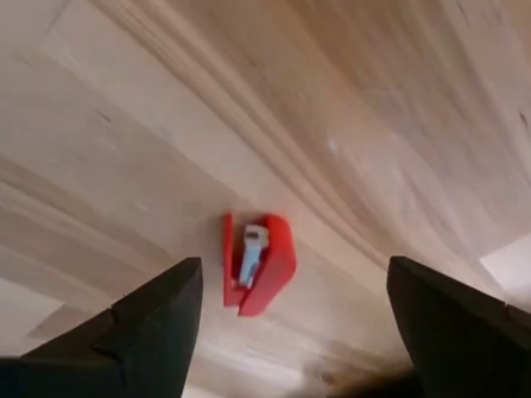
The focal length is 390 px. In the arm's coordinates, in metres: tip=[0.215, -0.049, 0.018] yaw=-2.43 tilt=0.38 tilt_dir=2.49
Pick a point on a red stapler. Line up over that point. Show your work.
Red stapler: at (258, 263)
Going straight down, the gripper lands at: (287, 195)
Error right in the image ≈ -0.012 m
Error up in the image ≈ -0.015 m
Image right, in the arm's axes = (cos(yaw), sin(yaw)) = (cos(-2.43), sin(-2.43)) = (-0.757, -0.653)
Image up, in the arm's axes = (-sin(yaw), cos(yaw)) = (0.653, -0.757)
Move = error right × image right + error up × image up = -0.012 × (-0.757, -0.653) + (-0.015) × (0.653, -0.757) = (-0.001, 0.019) m
Target = tip + move = (0.215, -0.049) + (-0.001, 0.019) = (0.214, -0.030) m
Distance to move = √((-0.001)² + 0.019²) = 0.019 m
Lined up to begin with (within 0.02 m)? 0.019 < 0.02, so yes
